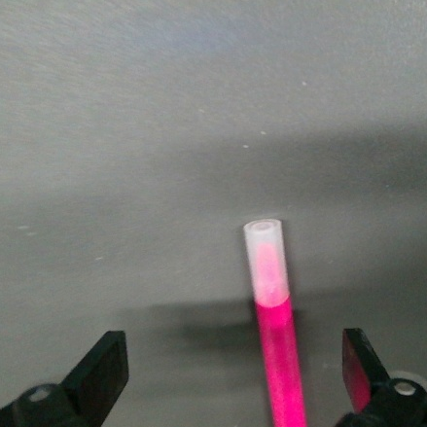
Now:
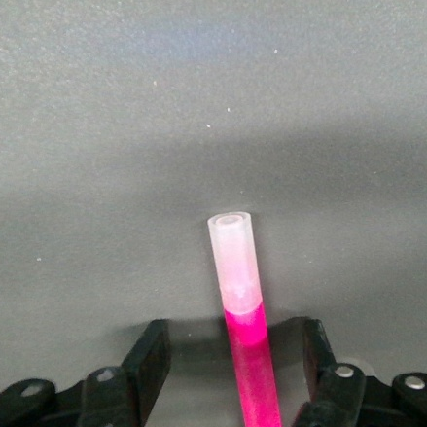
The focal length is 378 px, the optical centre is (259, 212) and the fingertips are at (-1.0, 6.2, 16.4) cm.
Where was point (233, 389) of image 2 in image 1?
[262, 369]
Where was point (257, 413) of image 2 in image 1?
[283, 391]
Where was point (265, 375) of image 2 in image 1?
[290, 359]
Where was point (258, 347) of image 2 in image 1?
[285, 335]
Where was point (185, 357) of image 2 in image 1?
[218, 335]
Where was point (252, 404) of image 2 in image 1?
[278, 384]
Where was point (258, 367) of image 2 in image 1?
[285, 352]
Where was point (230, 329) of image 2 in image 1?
[260, 319]
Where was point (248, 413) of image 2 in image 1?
[275, 394]
